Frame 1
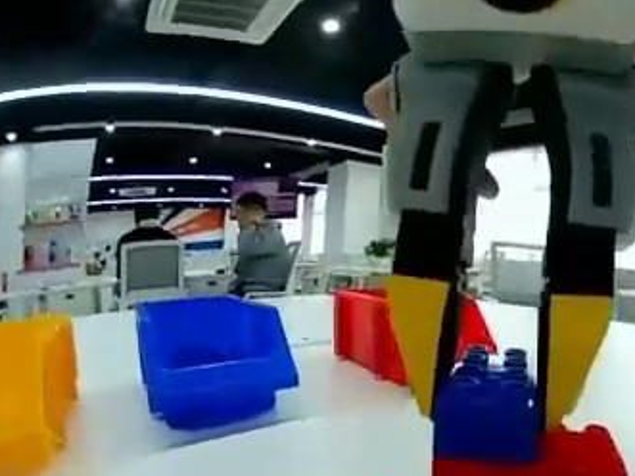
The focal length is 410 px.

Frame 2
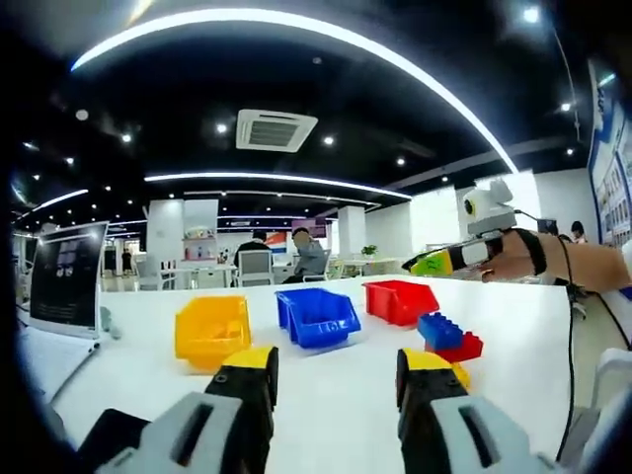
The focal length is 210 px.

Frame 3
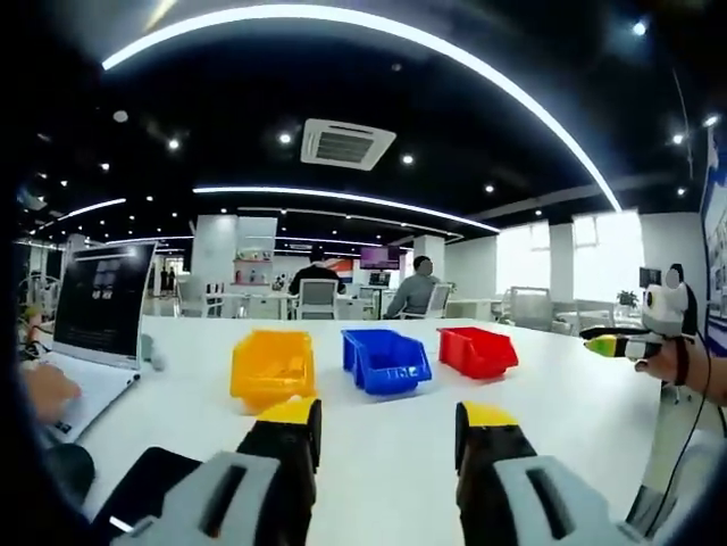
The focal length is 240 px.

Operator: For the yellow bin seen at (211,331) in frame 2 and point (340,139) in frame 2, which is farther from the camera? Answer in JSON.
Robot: {"value": "point (340,139) in frame 2"}
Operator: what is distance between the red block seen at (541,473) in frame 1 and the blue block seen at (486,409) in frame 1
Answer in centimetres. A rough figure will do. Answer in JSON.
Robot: {"value_cm": 3}
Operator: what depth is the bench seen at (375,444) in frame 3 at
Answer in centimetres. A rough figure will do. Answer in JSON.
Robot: {"value_cm": 23}
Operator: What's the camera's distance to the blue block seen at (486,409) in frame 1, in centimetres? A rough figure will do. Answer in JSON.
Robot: {"value_cm": 10}
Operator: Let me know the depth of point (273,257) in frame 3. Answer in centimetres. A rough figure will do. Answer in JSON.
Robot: {"value_cm": 373}
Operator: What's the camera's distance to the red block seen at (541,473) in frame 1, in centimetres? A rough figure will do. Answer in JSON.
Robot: {"value_cm": 9}
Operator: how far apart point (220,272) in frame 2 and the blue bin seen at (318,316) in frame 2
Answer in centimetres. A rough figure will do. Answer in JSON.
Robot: {"value_cm": 286}
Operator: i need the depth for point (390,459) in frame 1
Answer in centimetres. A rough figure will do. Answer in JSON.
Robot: {"value_cm": 21}
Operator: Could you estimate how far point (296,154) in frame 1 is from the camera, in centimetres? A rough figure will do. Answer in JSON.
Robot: {"value_cm": 635}
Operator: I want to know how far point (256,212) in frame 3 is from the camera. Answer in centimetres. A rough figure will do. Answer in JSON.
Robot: {"value_cm": 448}
